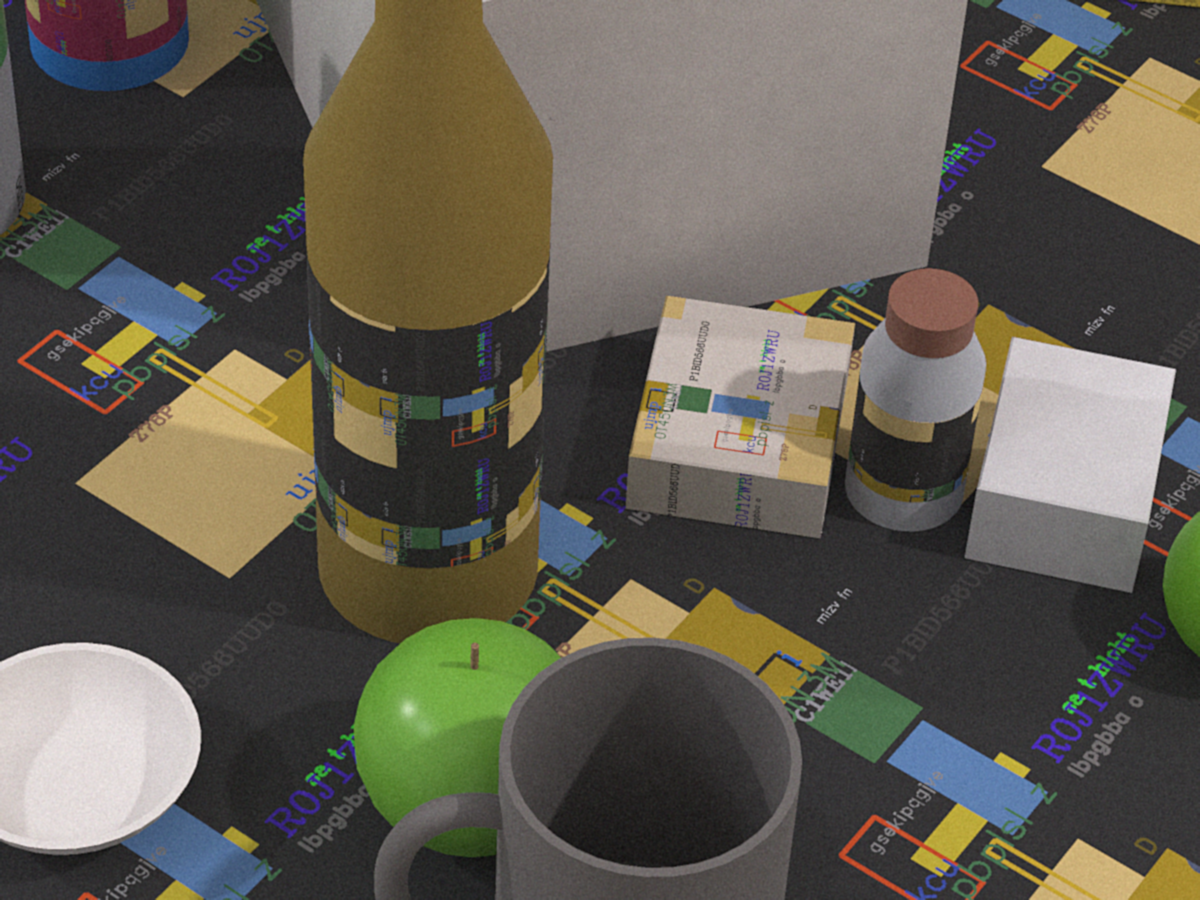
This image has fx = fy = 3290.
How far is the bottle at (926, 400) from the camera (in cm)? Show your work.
Physical size ≈ 4.1 cm
Endpoints: (857, 390), (978, 408)
Apparent size = √((978 - 857)² + (408 - 390)²) = 122 px
Depth = focal length × physical size / apparent size = 3290 × 4.1 / 122 = 110.6 cm
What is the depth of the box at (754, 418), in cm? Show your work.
Physical size ≈ 6.9 cm
Endpoints: (642, 401), (838, 431)
Apparent size = √((838 - 642)² + (431 - 401)²) = 198 px
Depth = focal length × physical size / apparent size = 3290 × 6.9 / 198 = 114.7 cm
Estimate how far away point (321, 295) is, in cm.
101.7
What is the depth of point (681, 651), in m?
0.971
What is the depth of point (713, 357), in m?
1.171
